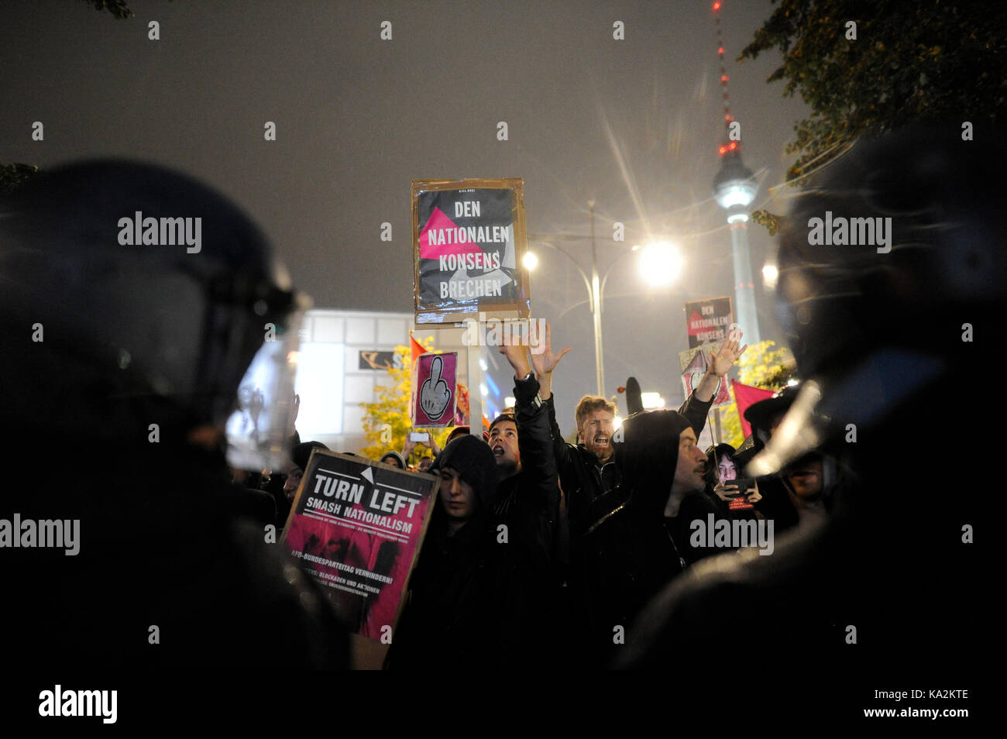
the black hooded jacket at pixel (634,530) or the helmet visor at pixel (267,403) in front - The helmet visor.
